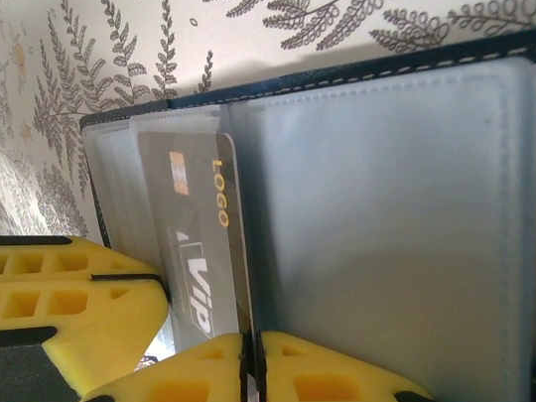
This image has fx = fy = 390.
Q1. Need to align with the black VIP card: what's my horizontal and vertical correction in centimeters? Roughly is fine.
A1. left 2; up 4

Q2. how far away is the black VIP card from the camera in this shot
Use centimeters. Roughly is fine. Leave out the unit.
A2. 10

